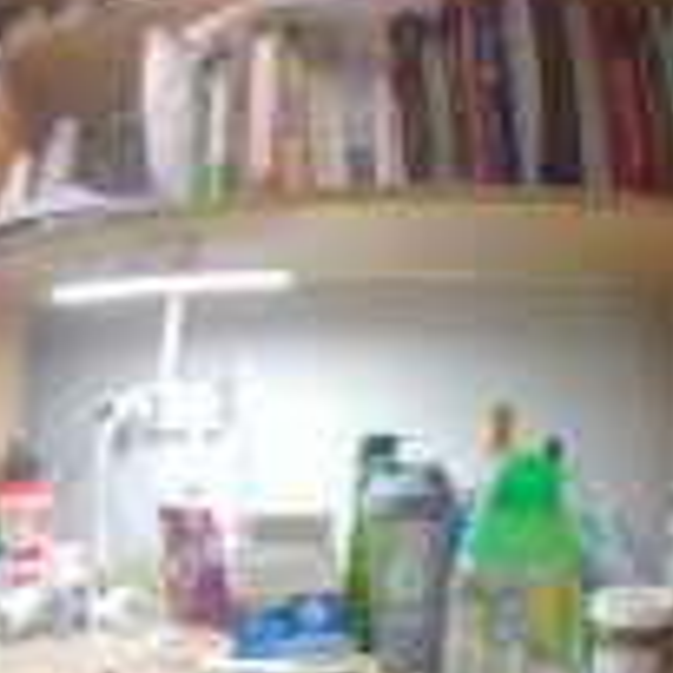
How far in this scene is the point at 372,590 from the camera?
525 millimetres

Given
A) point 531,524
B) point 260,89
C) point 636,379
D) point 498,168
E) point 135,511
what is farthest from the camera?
point 135,511

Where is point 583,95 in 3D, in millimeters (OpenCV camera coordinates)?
(223, -254, 504)

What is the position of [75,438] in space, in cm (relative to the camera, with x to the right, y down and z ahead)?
(-45.2, 14.3, 90.4)

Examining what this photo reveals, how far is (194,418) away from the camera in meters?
0.87

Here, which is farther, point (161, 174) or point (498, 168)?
point (161, 174)

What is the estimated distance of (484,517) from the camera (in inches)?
8.97

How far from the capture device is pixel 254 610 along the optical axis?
563 millimetres

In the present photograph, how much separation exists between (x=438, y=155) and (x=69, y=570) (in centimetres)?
60.7

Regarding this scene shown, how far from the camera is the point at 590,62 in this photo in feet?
1.67

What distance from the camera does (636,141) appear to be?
1.731ft

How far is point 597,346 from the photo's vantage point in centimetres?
79.8

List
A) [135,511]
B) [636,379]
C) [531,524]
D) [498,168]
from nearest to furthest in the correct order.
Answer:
1. [531,524]
2. [498,168]
3. [636,379]
4. [135,511]

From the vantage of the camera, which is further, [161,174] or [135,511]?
[135,511]

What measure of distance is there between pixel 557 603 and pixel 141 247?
0.54 m

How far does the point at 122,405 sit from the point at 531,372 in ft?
2.00

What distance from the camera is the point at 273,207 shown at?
0.52 meters

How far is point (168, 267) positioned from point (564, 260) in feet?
1.42

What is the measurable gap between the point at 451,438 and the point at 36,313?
77.5cm

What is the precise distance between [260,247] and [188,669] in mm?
442

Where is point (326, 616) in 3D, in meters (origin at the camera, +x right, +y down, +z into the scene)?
(-0.020, 0.298, 0.574)

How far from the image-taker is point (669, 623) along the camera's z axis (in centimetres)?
37.4

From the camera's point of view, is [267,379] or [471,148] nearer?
[471,148]
